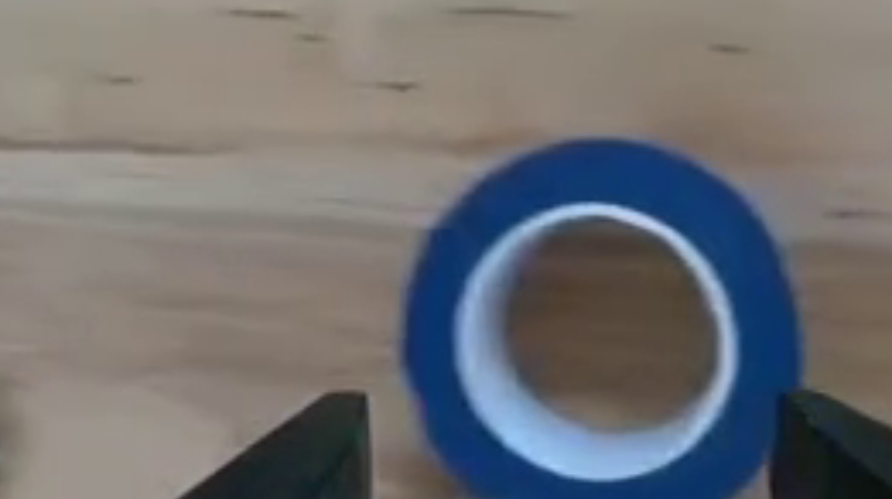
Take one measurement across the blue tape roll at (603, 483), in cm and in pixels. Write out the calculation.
Real size ≈ 6.0 cm
Opposite edges: (417, 402), (784, 280)
Apparent size = √((784 − 417)² + (402 − 280)²) = 387 px
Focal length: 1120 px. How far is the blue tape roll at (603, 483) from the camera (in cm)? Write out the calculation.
Distance from the camera = focal length × real size ÷ apparent size = 1120 × 6.0 ÷ 387 = 17.4 cm
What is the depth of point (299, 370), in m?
0.21
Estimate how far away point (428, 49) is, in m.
0.20
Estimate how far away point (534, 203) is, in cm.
17.0
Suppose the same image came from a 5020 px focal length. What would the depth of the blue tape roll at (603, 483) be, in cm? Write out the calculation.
Distance from the camera = focal length × real size ÷ apparent size = 5020 × 6.0 ÷ 387 = 77.8 cm
